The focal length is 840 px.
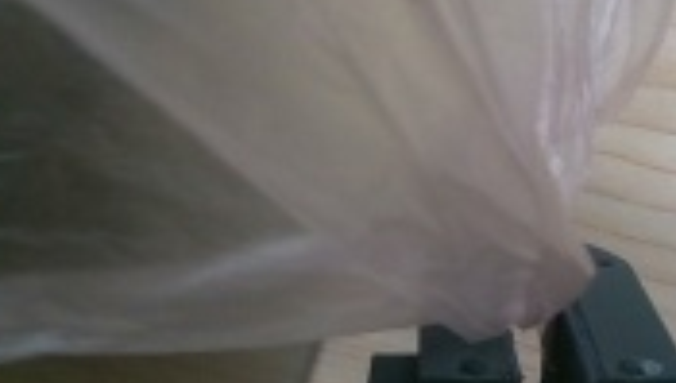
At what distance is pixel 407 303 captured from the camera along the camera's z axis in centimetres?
9.6

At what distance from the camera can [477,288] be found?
92 millimetres

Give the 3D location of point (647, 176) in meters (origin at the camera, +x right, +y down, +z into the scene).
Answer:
(0.057, -0.003, 0.150)

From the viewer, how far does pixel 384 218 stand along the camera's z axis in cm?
9.7

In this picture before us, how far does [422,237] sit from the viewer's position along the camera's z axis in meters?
0.095

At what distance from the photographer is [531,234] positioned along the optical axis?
3.62 inches

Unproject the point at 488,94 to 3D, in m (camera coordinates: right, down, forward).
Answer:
(0.017, -0.011, 0.095)

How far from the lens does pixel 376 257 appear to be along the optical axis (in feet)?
0.323

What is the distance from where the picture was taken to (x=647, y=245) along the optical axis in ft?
0.459

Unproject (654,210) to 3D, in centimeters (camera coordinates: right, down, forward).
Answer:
(5.7, 0.3, 14.4)

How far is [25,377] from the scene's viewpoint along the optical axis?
0.490 ft

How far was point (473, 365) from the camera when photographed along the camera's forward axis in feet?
0.267
